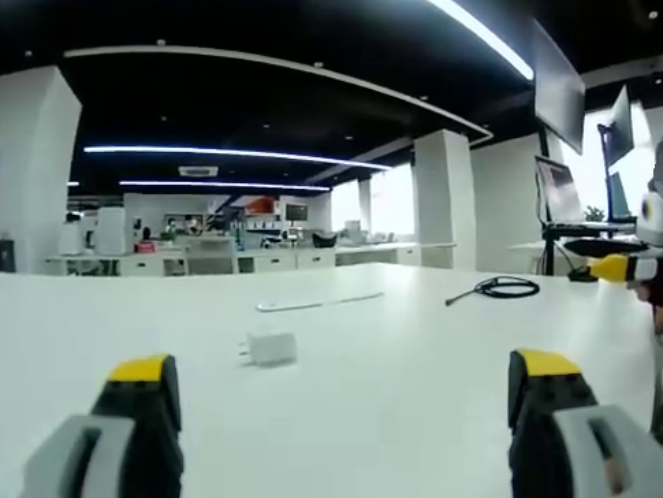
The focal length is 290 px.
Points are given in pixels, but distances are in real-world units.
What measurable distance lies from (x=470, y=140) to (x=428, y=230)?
1.98 m

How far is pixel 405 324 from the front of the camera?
1.432 ft

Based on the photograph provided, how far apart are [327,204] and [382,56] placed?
12.888 feet

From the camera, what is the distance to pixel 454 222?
4302 millimetres

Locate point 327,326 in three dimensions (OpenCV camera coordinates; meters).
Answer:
(-0.007, 0.124, 0.451)

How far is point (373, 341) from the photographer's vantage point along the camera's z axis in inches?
14.70

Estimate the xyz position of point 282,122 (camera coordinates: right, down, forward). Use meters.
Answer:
(-0.796, -1.989, 4.210)

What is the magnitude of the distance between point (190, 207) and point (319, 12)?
5.22 meters

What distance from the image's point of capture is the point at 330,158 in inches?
230.54

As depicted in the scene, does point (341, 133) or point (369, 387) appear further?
point (341, 133)

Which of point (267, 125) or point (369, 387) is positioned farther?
point (267, 125)

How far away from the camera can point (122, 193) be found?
5337mm

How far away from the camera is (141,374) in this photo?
0.260 ft

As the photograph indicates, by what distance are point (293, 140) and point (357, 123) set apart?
1.24 m

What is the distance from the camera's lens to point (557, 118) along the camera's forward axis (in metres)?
0.68

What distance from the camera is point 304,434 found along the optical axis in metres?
0.18

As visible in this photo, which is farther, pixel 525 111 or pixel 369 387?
pixel 525 111

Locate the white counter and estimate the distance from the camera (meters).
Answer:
[416, 445], 0.157 meters
